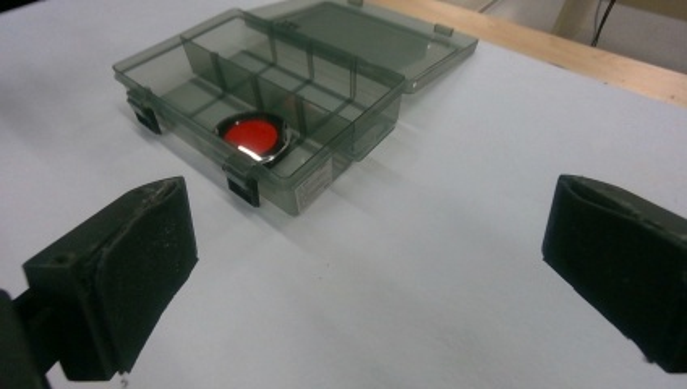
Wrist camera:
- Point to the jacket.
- The camera can't see the jacket from here.
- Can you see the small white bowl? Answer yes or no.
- No.
- Locate the disc with one point.
- x=250, y=135
